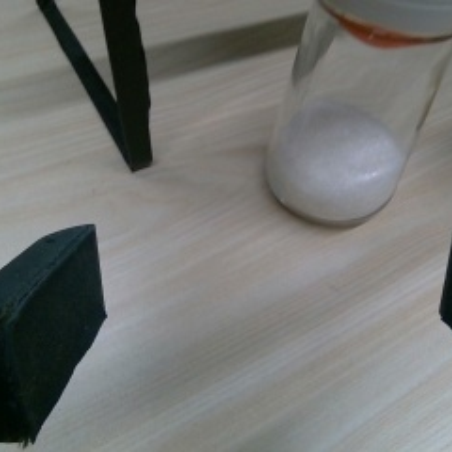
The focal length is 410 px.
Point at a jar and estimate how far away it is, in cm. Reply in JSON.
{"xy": [377, 46], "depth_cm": 13.5}
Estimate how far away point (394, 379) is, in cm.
16.7
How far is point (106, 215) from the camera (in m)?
0.205
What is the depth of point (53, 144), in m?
0.231
